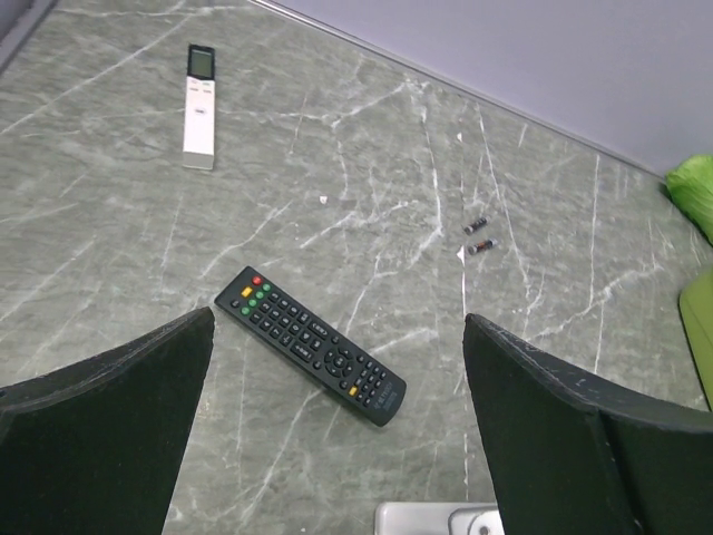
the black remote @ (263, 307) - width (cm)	4.5
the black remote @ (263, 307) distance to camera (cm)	38.7
